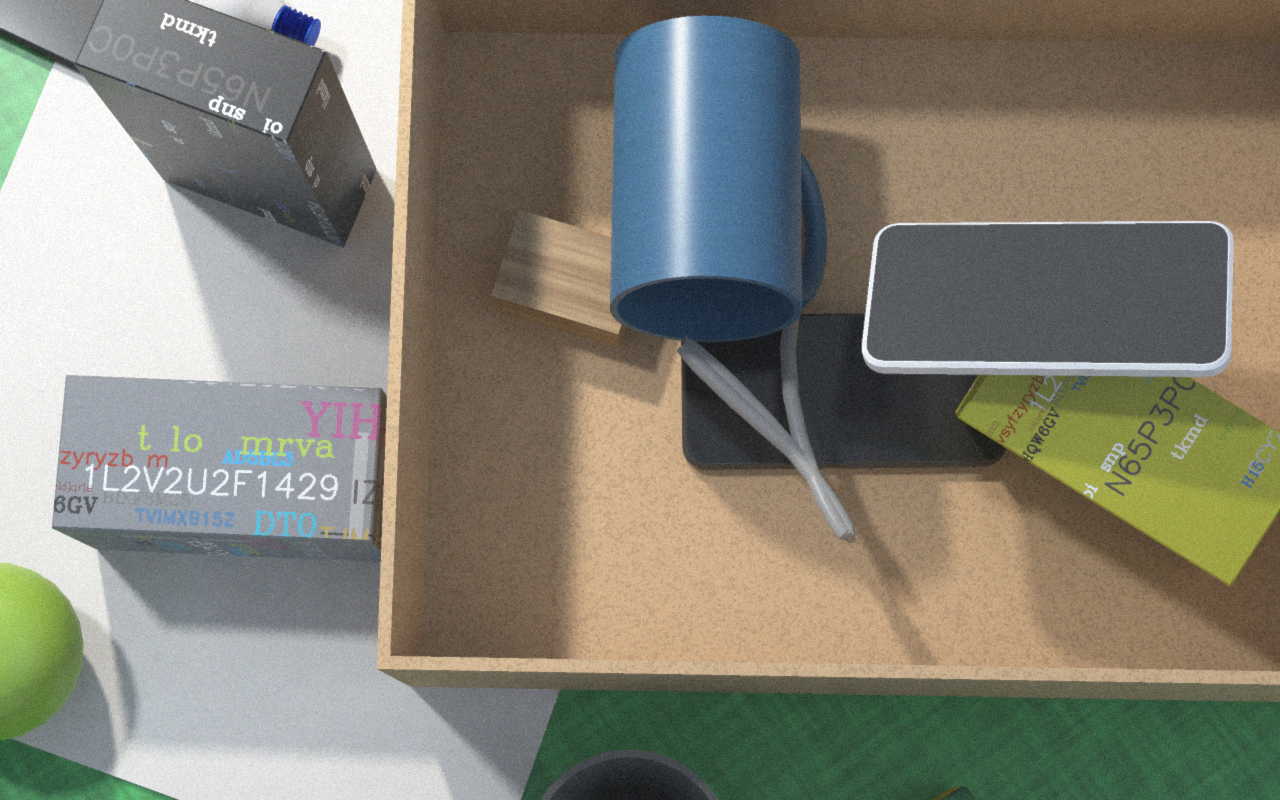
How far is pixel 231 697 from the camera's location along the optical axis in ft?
3.16

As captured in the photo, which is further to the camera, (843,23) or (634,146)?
(843,23)

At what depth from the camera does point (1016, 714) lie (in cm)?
96.2

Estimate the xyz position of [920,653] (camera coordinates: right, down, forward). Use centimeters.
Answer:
(12.1, 10.9, 96.2)

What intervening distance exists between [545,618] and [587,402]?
0.316ft

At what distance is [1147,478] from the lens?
888 mm

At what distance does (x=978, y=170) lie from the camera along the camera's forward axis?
3.284 ft

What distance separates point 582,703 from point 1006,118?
1.057ft

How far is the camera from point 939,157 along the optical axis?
3.287ft

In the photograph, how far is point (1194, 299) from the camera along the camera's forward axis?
864mm

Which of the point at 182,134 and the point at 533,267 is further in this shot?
the point at 533,267

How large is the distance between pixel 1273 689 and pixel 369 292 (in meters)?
0.42

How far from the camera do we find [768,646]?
96.3 cm

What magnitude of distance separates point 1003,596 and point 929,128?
0.696ft

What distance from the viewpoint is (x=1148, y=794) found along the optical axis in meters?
0.95

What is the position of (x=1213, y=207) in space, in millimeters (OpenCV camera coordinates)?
(256, -86, 997)
